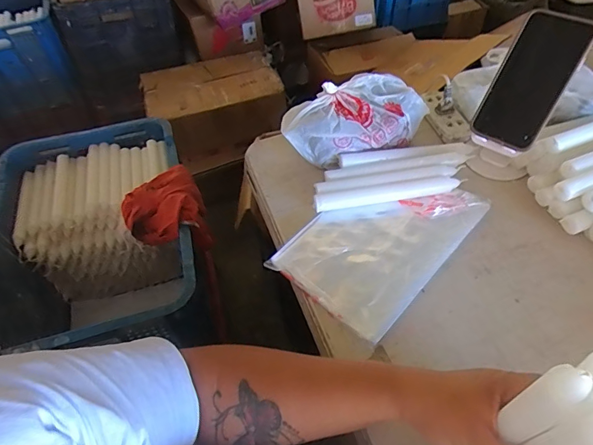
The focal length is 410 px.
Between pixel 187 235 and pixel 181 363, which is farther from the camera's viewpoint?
pixel 187 235

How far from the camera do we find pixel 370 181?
1.845 ft

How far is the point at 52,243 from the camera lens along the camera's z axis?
843mm

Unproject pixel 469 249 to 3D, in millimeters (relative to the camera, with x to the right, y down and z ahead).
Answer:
(211, 33, 502)

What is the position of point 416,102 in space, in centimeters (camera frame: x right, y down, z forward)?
(17.4, -17.3, 59.3)

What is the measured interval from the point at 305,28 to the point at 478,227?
1.28 m

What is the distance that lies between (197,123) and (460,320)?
1.10 meters

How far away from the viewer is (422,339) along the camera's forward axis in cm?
43.3

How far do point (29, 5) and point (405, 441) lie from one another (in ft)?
6.93

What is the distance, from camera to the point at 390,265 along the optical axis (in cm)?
48.4

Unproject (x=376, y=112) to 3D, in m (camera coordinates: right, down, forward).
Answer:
(0.114, -0.158, 0.586)

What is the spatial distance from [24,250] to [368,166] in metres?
0.71

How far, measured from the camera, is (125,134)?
37.43 inches

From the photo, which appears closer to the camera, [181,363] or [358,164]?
[181,363]

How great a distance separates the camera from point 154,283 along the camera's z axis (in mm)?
1026

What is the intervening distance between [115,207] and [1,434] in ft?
2.28

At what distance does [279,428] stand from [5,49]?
1.68m

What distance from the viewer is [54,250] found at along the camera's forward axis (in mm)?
845

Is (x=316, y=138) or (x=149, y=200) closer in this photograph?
(x=316, y=138)

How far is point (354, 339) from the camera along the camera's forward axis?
0.43 m

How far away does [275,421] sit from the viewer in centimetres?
34.5

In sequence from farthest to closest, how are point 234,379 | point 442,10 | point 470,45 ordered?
point 442,10 > point 470,45 > point 234,379

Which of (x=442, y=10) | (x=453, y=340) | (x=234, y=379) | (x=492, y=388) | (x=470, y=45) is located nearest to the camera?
(x=492, y=388)
